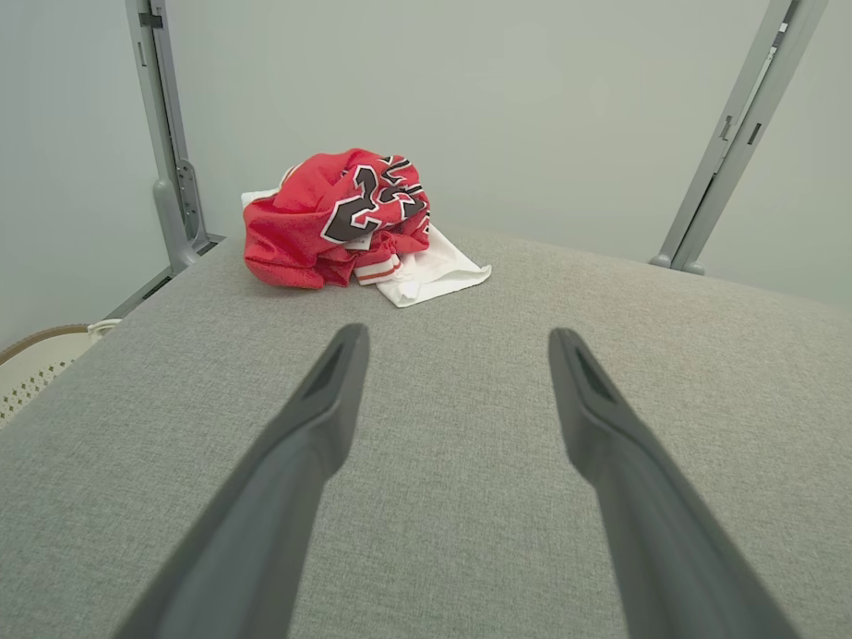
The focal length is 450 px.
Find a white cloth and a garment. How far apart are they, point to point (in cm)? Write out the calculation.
White cloth: pixel (438, 271), depth ≈ 41.3 cm
Garment: pixel (348, 199), depth ≈ 34.9 cm
Difference in the image plane ≈ 8.5 cm
Depth difference = 41.3 − 34.9 = 6.4 cm
Total distance = √(difference in the image plane² + depth difference²) = √(8.5² + 6.4²) = 10.6 cm
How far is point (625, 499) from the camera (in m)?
0.07
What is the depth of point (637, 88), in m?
0.72
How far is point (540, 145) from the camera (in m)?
0.79
